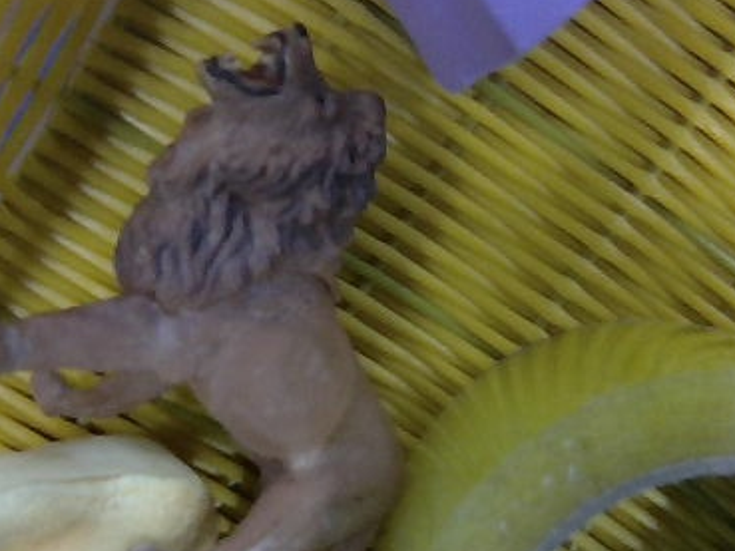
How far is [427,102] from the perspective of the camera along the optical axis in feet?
0.596

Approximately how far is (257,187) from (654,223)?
8.3 cm

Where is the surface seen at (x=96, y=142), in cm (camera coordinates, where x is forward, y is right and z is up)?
(17.9, -5.1, 2.5)

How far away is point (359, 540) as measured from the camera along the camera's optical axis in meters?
0.175

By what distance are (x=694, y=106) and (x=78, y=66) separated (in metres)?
0.118

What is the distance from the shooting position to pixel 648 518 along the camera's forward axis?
0.632 ft

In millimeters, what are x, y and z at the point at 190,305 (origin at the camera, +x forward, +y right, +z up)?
(151, -28, -5)

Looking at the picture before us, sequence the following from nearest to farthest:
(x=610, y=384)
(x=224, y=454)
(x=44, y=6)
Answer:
(x=610, y=384)
(x=44, y=6)
(x=224, y=454)

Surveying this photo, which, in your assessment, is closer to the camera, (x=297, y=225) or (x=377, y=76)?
(x=297, y=225)

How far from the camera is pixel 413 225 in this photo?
186 mm

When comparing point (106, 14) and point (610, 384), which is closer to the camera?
point (610, 384)

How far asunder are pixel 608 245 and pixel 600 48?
0.039 meters

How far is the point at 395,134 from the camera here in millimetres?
182

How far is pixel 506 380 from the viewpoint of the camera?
0.564ft

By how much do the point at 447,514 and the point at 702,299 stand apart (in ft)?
0.265

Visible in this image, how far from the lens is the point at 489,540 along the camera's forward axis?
139mm

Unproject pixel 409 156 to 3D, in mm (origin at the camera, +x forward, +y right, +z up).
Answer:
(184, 8, 23)

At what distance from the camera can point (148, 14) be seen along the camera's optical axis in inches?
7.00

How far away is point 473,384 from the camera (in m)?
0.184

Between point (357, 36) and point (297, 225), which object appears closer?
point (297, 225)

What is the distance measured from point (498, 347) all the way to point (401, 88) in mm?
55

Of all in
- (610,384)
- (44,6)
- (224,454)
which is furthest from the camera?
(224,454)

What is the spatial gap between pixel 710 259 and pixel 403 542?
0.283ft
